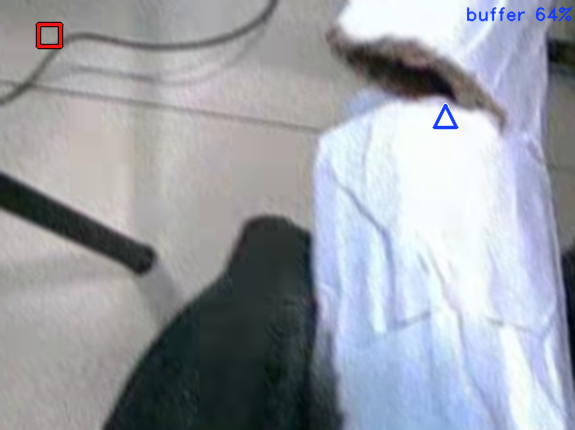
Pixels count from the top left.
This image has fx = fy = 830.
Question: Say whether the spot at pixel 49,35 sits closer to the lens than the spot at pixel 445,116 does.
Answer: Nope.

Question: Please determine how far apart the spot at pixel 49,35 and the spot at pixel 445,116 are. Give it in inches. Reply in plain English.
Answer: Looks like 35.2 inches.

